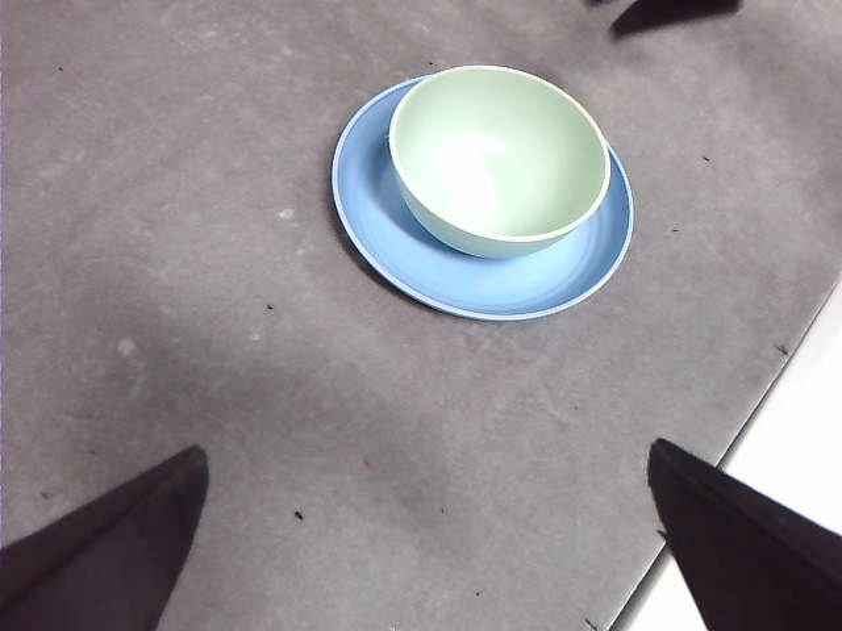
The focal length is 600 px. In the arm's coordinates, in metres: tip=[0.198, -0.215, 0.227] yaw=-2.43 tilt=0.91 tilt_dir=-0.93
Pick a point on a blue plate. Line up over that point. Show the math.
Blue plate: at (533, 285)
Going straight down, the gripper lands at: (395, 590)
Error right in the image ≈ 0.084 m
Error up in the image ≈ 0.179 m
Image right, in the arm's axes = (cos(yaw), sin(yaw)) = (cos(-2.43), sin(-2.43)) = (-0.757, -0.653)
Image up, in the arm's axes = (-sin(yaw), cos(yaw)) = (0.653, -0.757)
Move = error right × image right + error up × image up = 0.084 × (-0.757, -0.653) + 0.179 × (0.653, -0.757) = (0.053, -0.190) m
New position = tip + move = (0.198, -0.215) + (0.053, -0.190) = (0.251, -0.405) m
Distance to move = √(0.053² + (-0.190)²) = 0.197 m
Lined up before moving (within 0.02 m)? 0.197 ≥ 0.02, so no
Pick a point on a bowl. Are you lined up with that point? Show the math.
Bowl: at (501, 161)
Going straight down, the gripper lands at: (395, 590)
Error right in the image ≈ 0.066 m
Error up in the image ≈ 0.274 m
Image right, in the arm's axes = (cos(yaw), sin(yaw)) = (cos(-2.43), sin(-2.43)) = (-0.757, -0.653)
Image up, in the arm's axes = (-sin(yaw), cos(yaw)) = (0.653, -0.757)
Move = error right × image right + error up × image up = 0.066 × (-0.757, -0.653) + 0.274 × (0.653, -0.757) = (0.129, -0.251) m
New position = tip + move = (0.198, -0.215) + (0.129, -0.251) = (0.327, -0.466) m
Distance to move = √(0.129² + (-0.251)²) = 0.282 m
Lined up (within 0.02 m)? 0.282 ≥ 0.02, so no
